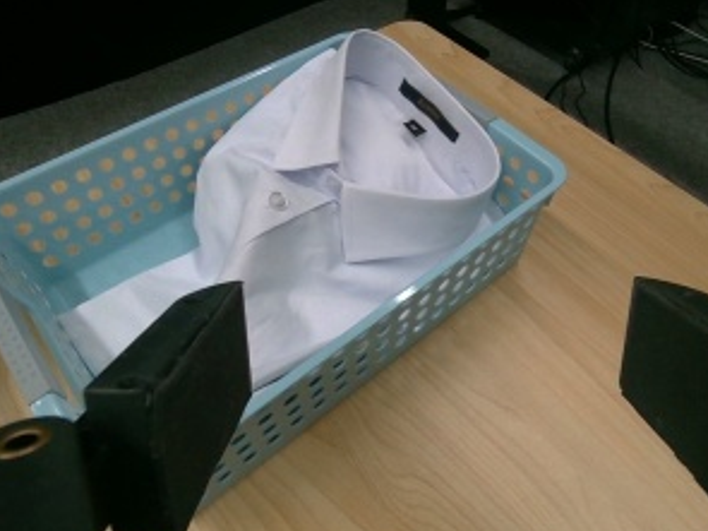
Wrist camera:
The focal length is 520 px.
- Which is nearest the camera out of the point at 255,404 and the shirt at pixel 349,212?
- the point at 255,404
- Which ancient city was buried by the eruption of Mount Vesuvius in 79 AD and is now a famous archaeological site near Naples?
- Pompeii
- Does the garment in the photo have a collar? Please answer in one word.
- Yes
- Distance of the point at 226,46 from camera < 400cm? Return a boolean.
- true
- Estimate how far the point at 366,66 lies from the shirt at pixel 349,212 in the physical scene.
- 12.6cm
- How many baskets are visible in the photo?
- There is one basket in the photo.
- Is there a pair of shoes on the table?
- No, there are no shoes on the table.
- Relative to the camera, is the point at 514,438 nearer than the point at 157,500? Return a boolean.
- false
